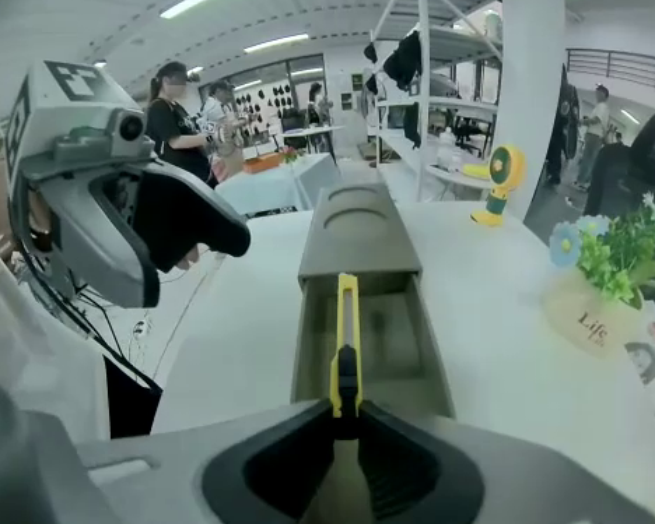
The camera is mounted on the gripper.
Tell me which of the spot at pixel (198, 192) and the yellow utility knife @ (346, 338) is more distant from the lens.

the spot at pixel (198, 192)

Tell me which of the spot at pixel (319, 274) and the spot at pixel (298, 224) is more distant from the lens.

the spot at pixel (298, 224)

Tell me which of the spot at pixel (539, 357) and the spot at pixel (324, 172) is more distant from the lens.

the spot at pixel (324, 172)

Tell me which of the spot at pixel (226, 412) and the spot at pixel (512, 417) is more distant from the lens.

the spot at pixel (226, 412)

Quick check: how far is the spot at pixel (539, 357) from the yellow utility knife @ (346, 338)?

22.2 cm

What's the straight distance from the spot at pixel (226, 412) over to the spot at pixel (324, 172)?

150.7 cm

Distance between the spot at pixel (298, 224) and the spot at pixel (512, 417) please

45.0 cm

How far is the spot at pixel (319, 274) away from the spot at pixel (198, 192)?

12.0 cm

